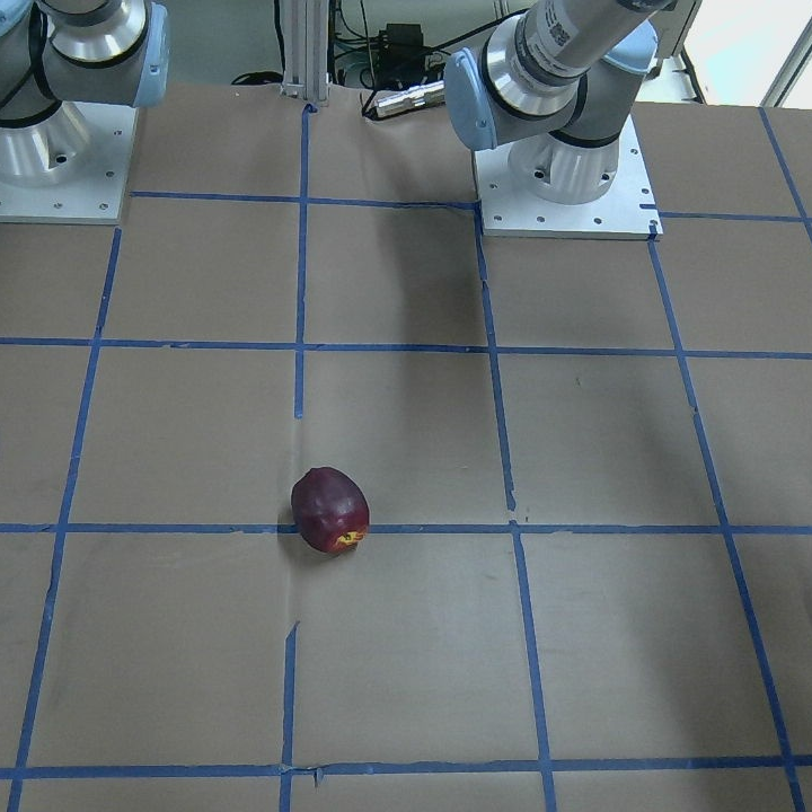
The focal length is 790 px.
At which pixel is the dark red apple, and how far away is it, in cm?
(331, 511), 79.3 cm
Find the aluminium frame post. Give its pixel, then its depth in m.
(306, 21), 1.088 m
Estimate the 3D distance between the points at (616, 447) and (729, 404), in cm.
16.1
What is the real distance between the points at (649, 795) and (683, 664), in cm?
13.3
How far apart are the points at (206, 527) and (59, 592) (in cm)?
16.1
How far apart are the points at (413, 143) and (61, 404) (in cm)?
61.9
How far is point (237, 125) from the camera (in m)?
1.160
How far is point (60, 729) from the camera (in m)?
0.742
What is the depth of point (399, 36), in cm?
228.9
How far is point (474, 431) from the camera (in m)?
0.923
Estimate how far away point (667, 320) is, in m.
1.023
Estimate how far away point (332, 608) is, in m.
0.811
